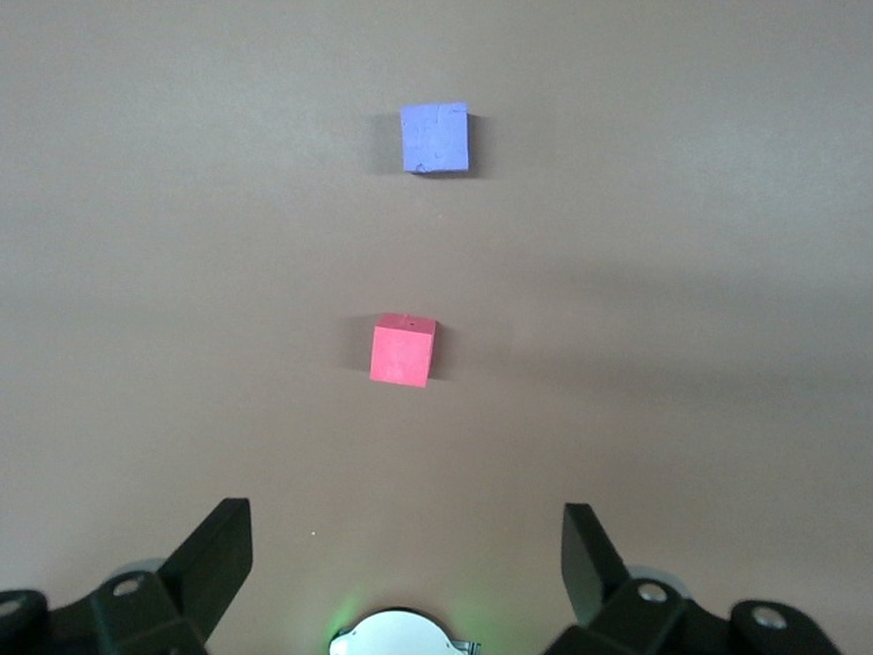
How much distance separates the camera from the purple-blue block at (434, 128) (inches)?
19.3 inches
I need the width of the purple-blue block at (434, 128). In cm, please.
6.0 centimetres
